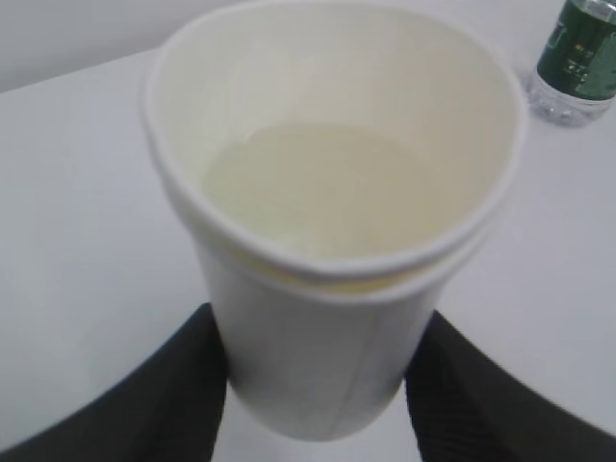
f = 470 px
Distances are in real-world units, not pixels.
**From point (320, 106), how far is point (514, 279)?**
17.4 cm.

**I want the depth gap: how far behind point (551, 350) is point (62, 41)?**
13.0 cm.

**distance camera point (545, 104)**
35.2 cm.

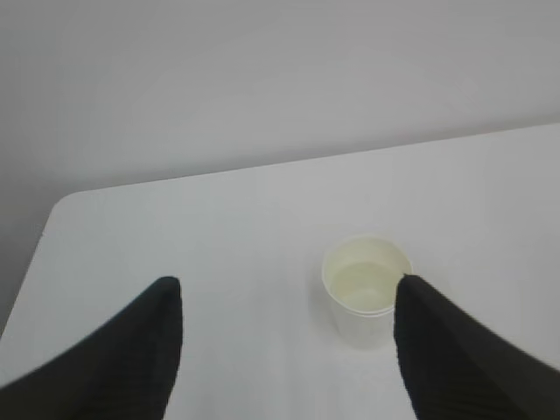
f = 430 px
**From point (376, 49), how far is the cup near (367, 288)?**
26.4 cm.

**I want the depth gap: how far behind the cup near (367, 288) is point (271, 199)?**
10.9 cm.

**distance camera point (169, 93)**
50.7 cm.

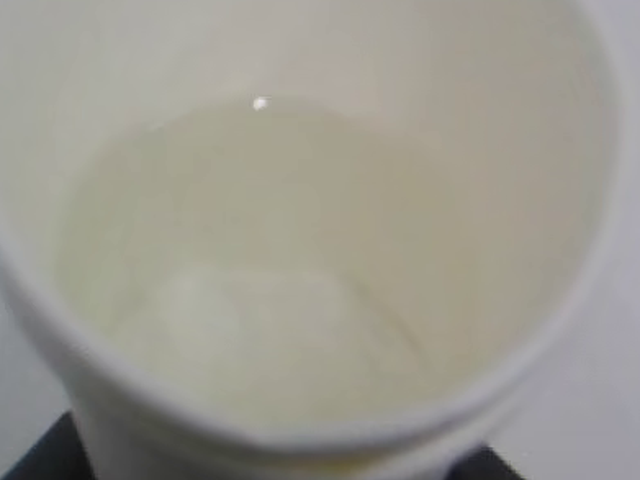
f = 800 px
**From point (347, 341), how far is the paper cup near (287, 259)?**
2.0 cm.

**I want the depth gap: how far behind the paper cup near (287, 259) is point (622, 49)?**
8.4 cm.

**distance camera point (31, 423)**
13.4 cm.

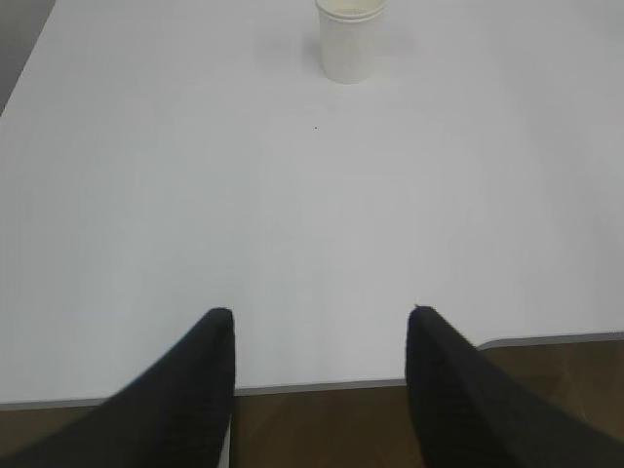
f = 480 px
**From the cup near (349, 40), how far is point (425, 222)?**
20.9 cm.

**I want the depth gap: how far behind point (312, 274) is point (481, 131)?**
9.8 cm.

**distance camera point (121, 222)**
41.9 cm.

